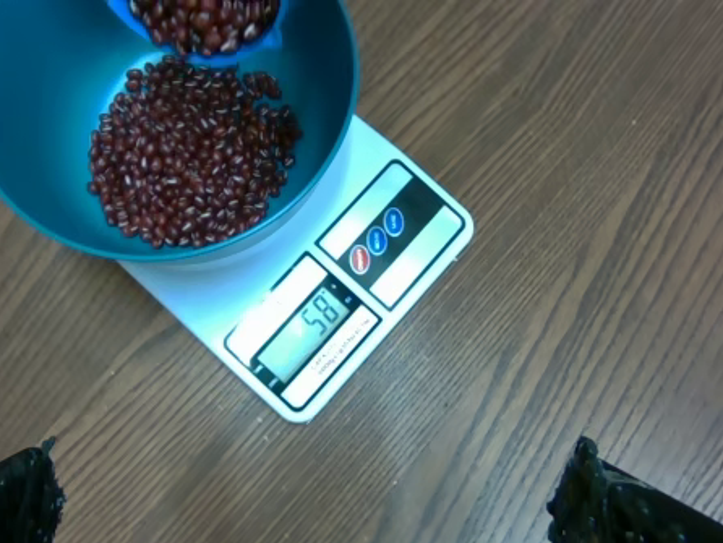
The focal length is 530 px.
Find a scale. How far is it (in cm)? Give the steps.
Position in the image: (290, 305)
Opposite edges: (209, 349), (397, 150)
Apparent size = √((397 - 209)² + (349 - 150)²) = 274 px
Real size ≈ 15.1 cm
Depth = focal length × real size / apparent size = 530 × 15.1 / 274 = 29.2 cm
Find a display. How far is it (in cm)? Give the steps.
Position in the image: (320, 316)
Opposite edges: (271, 370), (336, 298)
Apparent size = √((336 - 271)² + (370 - 298)²) = 97 px
Real size ≈ 5.2 cm
Depth = focal length × real size / apparent size = 530 × 5.2 / 97 = 28.4 cm
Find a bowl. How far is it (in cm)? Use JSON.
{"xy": [52, 54], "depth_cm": 25.8}
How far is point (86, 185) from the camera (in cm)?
27.1
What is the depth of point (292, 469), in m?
0.285
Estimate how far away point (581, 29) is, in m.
0.336
